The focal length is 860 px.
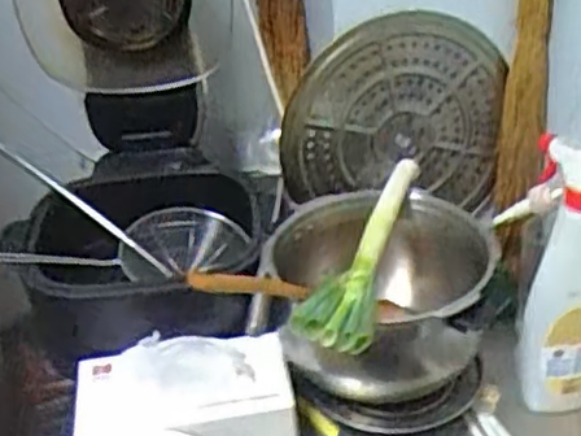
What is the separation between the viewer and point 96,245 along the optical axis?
3.379 ft

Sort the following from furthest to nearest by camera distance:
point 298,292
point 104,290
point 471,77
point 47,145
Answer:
point 47,145 > point 471,77 > point 104,290 > point 298,292

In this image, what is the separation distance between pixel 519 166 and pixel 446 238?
0.245 meters

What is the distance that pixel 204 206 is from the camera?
3.380 ft

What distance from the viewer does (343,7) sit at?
44.26 inches

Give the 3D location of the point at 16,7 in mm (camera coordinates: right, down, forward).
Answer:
(-310, -239, 1021)

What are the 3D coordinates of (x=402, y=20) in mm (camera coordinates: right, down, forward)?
(119, -210, 918)

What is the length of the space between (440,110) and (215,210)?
28.8cm

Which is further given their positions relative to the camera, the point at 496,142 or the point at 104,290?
the point at 496,142

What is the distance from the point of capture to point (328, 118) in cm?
99.4

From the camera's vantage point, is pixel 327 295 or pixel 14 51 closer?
pixel 327 295

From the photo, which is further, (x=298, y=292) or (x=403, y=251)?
(x=403, y=251)

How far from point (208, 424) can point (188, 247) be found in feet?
0.888

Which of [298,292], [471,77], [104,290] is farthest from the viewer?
[471,77]

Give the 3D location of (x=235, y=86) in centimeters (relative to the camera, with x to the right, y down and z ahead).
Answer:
(-6.9, -16.7, 111.1)

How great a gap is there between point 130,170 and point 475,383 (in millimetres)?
504

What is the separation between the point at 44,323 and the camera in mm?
917

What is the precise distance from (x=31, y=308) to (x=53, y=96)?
0.297 m

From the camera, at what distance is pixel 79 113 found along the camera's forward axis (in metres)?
1.090

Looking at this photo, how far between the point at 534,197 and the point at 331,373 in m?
0.311

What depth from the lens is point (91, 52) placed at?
41.10 inches

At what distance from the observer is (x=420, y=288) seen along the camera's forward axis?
0.950 meters

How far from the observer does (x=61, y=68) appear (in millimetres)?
1055
